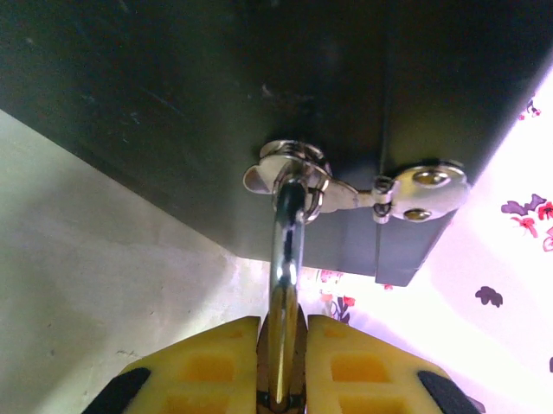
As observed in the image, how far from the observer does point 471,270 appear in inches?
23.76

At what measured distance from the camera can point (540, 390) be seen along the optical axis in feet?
1.74

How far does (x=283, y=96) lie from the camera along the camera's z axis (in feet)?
0.17

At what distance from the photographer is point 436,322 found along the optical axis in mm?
594

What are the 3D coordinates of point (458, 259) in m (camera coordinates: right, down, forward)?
(0.331, 0.096, 0.614)

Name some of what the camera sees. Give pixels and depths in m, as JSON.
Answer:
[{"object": "brass padlock", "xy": [284, 363], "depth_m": 0.062}]

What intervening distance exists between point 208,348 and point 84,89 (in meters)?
0.06

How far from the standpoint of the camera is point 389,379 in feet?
0.20

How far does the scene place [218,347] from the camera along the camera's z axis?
71 millimetres

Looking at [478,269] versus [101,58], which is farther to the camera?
[478,269]

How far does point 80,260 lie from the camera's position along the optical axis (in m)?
0.09

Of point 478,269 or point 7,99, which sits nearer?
point 7,99

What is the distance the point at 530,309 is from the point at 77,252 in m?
0.69

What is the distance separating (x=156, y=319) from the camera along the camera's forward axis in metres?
0.12

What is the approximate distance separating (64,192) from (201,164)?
3.3 centimetres

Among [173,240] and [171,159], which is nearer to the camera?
[171,159]

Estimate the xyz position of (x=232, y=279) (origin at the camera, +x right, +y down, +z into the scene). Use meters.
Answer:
(-0.023, 0.038, 0.176)
